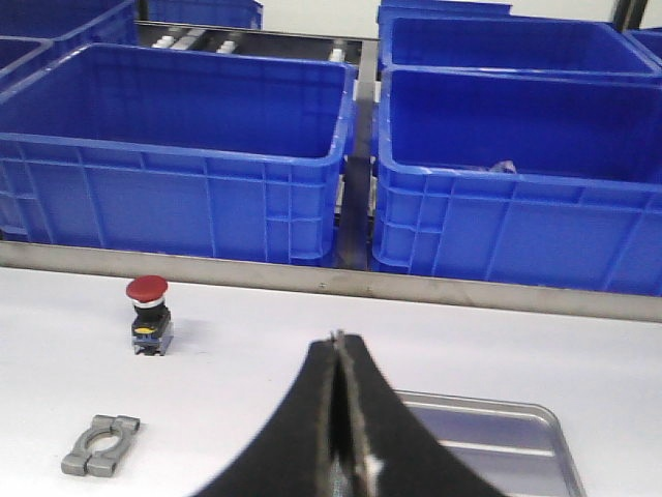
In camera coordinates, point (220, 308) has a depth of 0.589 m.
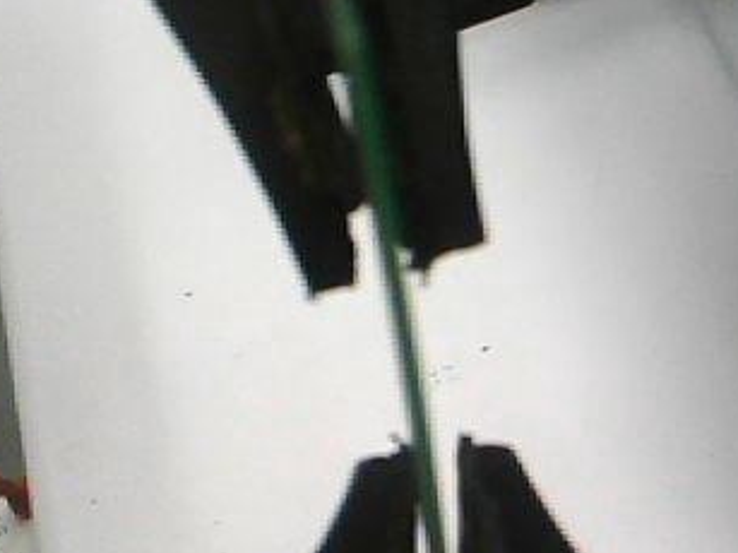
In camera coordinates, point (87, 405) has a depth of 0.362 m.
